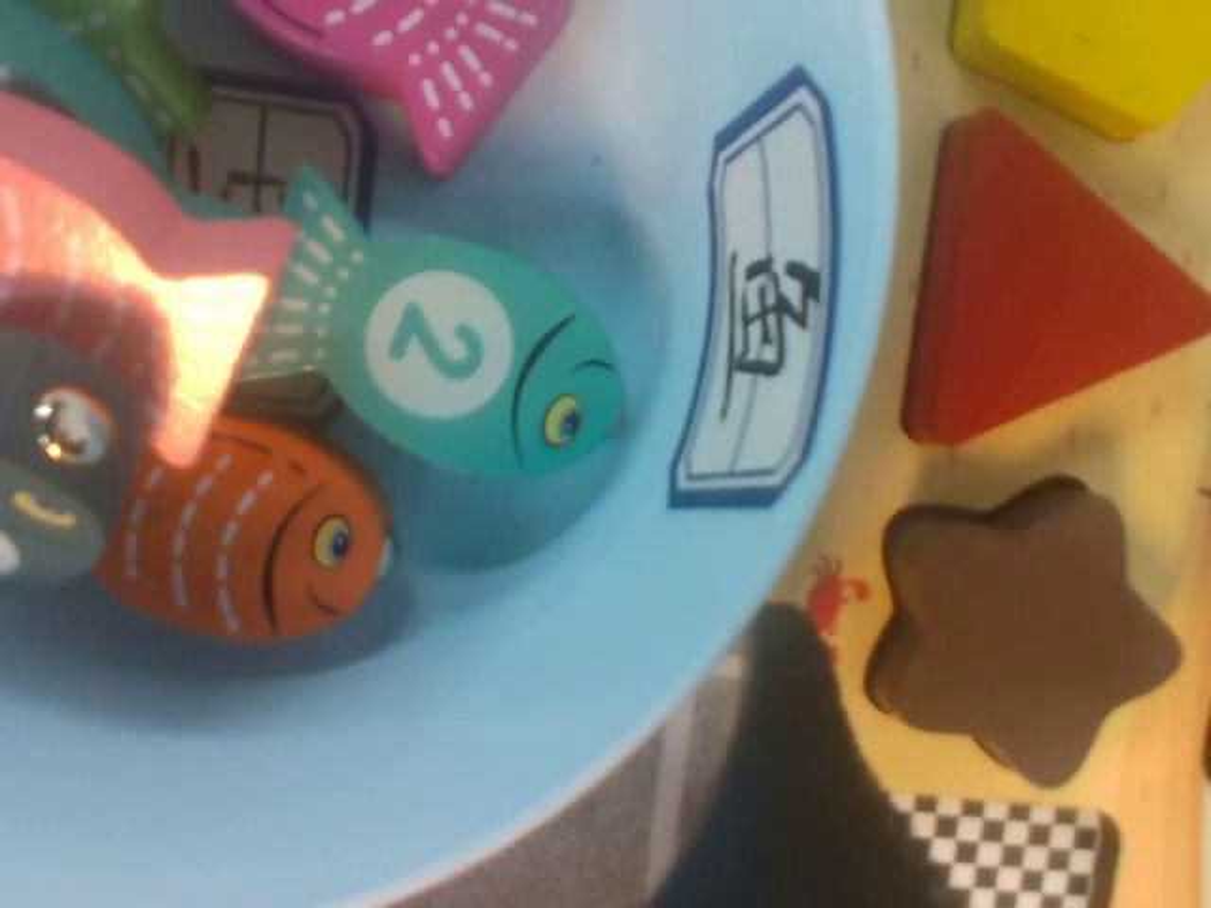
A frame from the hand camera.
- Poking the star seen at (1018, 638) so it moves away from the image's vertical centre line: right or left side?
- left
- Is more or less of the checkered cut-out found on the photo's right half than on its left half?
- more
